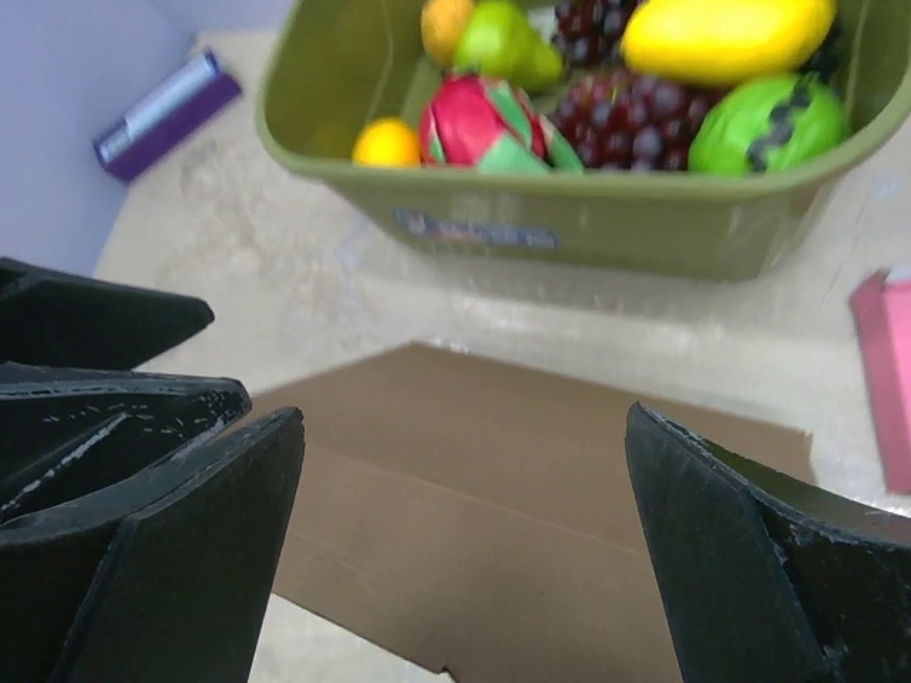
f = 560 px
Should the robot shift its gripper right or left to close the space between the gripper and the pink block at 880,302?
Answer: right
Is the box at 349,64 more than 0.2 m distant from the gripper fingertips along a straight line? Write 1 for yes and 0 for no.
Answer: 1
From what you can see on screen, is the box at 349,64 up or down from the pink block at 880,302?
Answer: up
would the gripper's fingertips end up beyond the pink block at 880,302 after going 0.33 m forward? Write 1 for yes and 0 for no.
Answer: 1
